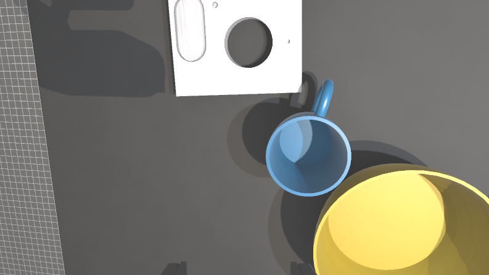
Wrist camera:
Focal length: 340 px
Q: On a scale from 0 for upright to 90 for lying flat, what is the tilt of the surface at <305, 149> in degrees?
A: 90
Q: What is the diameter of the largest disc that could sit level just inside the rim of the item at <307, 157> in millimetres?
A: 72
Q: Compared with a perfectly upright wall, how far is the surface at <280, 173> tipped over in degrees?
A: 3
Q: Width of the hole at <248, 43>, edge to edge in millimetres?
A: 52
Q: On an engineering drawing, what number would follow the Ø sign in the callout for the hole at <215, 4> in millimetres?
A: 6
